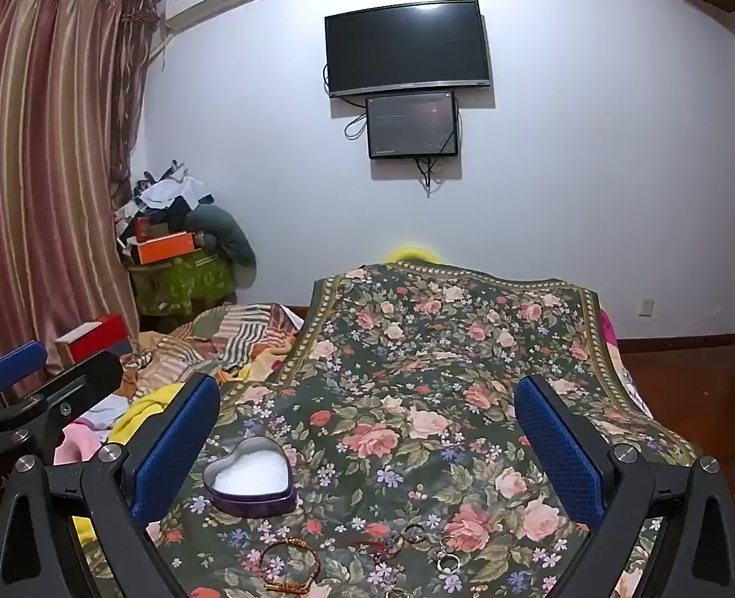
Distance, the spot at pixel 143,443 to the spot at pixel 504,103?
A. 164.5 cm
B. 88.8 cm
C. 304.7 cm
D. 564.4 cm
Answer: A
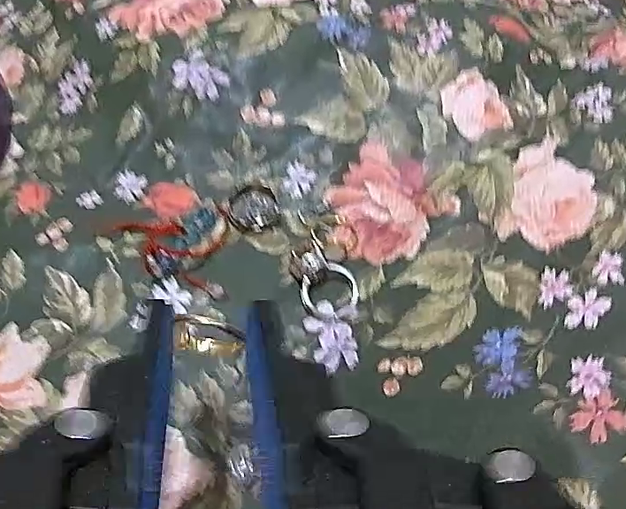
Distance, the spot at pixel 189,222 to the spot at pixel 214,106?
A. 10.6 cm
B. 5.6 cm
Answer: B
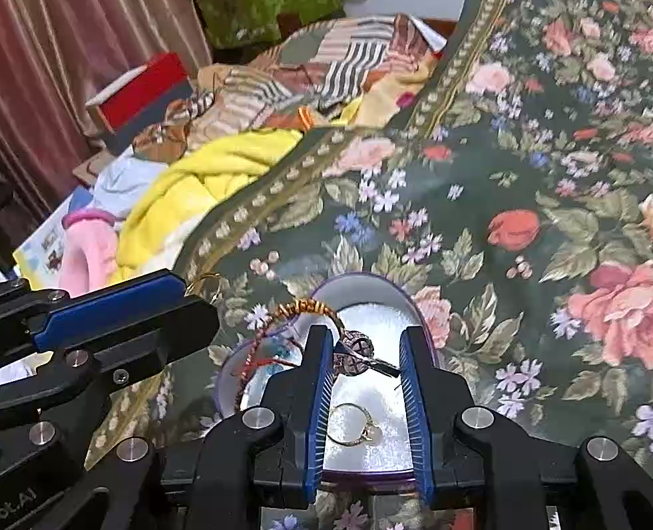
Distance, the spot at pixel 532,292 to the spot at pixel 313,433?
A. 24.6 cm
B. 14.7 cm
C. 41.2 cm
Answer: B
